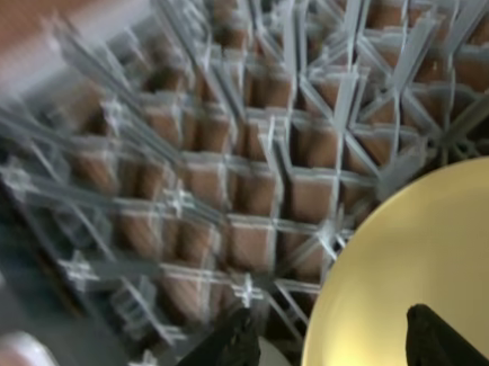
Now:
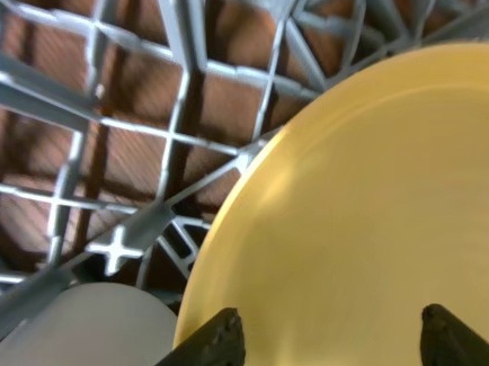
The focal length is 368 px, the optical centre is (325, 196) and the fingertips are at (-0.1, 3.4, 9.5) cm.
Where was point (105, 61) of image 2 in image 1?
[231, 186]
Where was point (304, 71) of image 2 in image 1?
[362, 166]
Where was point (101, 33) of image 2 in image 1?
[229, 169]
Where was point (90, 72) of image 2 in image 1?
[224, 196]
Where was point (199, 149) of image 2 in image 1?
[296, 235]
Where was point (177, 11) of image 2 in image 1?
[275, 150]
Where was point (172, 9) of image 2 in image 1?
[270, 150]
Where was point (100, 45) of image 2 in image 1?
[229, 178]
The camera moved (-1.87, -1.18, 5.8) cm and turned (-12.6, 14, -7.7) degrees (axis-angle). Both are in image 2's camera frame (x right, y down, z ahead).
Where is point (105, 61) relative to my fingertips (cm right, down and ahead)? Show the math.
Same point in image 1: (231, 186)
Lens distortion: small, but the point shifts too little to triangulate reliably
Depth by eye ≈ 17.2 cm
Right of the camera = (x − centre x) × depth / focal length = (105 − 325) × 17.2 / 368 = -10.3 cm
Down from the camera = (y − centre y) × depth / focal length = (61 − 196) × 17.2 / 368 = -6.3 cm
Offset = (right, down, depth) − fingertips = (-10.3, -6.3, 17.2) − (-0.1, 3.4, 9.5) = (-10.2, -9.7, 7.7) cm
Between the fingers? no
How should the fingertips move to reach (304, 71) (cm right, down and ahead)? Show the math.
Same point in image 1: (362, 166)
Lens distortion: small
Without the rotation = (362, 166) rotated by (12.6, -14, 7.7) degrees = (281, 81)
Parallax in x = 281 − 304 = -23 px
Pixels from centre = 281 − 325 = -44 px
Depth = (focal length × move right − pixels from centre × move ahead) / parallax = (368 × (-1.87) − (-44) × 5.8) / (-23) = (-688.16 − (-255.2)) / (-23) = -432.96 / (-23) = 18.8 cm
Right of the camera = (x − centre x) × depth / focal length = (304 − 325) × 18.8 / 368 = -1.1 cm
Down from the camera = (y − centre y) × depth / focal length = (71 − 196) × 18.8 / 368 = -6.4 cm
Offset = (right, down, depth) − fingertips = (-1.1, -6.4, 18.8) − (-0.1, 3.4, 9.5) = (-1.0, -9.8, 9.3) cm
Between the fingers? no
